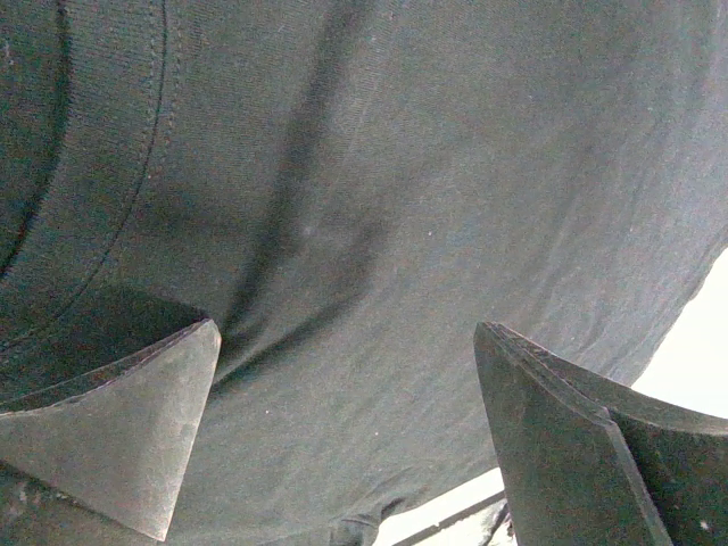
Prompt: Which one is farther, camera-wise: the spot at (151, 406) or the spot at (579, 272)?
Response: The spot at (579, 272)

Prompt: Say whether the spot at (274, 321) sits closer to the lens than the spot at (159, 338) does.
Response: No

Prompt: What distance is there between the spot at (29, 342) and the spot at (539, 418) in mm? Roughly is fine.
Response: 129mm

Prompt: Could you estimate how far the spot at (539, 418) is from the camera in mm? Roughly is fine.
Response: 96mm

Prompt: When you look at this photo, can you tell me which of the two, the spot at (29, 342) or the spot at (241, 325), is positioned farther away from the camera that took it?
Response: The spot at (241, 325)

